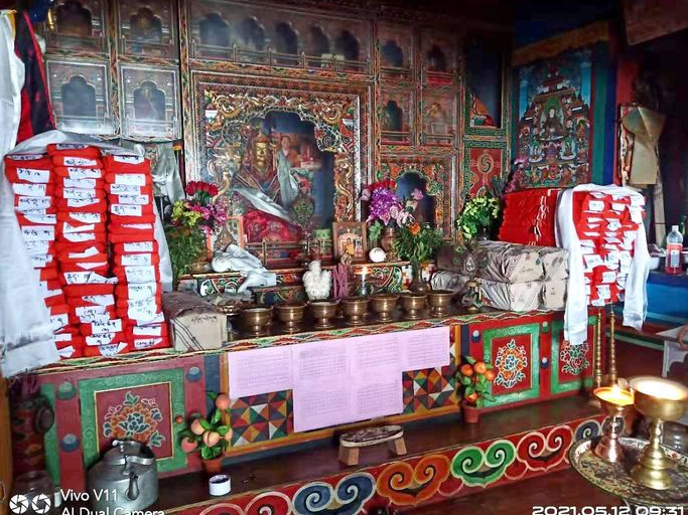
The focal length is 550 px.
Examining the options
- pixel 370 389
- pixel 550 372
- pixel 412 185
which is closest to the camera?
pixel 370 389

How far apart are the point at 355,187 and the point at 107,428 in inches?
127

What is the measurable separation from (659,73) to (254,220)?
13.8 ft

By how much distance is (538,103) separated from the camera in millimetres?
5890

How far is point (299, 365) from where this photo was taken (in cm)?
392

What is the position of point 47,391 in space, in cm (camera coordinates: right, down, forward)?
(-176, 80, 325)

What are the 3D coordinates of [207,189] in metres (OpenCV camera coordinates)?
(-1.21, -0.60, 4.83)

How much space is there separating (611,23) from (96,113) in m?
4.66

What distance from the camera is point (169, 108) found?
4.84 metres

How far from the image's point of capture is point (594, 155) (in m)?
5.26

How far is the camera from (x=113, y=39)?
463 centimetres

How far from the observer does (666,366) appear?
14.2 feet

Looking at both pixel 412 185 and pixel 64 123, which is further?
pixel 412 185

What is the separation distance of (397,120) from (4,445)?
14.6 feet

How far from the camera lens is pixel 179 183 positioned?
4891mm

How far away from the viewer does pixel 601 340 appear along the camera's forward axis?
5036mm

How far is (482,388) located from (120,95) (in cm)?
391

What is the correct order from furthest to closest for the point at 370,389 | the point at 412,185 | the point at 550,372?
the point at 412,185 > the point at 550,372 > the point at 370,389

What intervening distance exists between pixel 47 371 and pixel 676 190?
6.03 meters

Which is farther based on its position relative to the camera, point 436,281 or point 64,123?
point 436,281

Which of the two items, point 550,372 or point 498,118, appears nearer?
point 550,372

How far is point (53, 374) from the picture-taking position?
10.7 ft

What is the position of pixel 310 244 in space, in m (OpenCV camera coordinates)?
(-0.32, -0.12, 5.36)
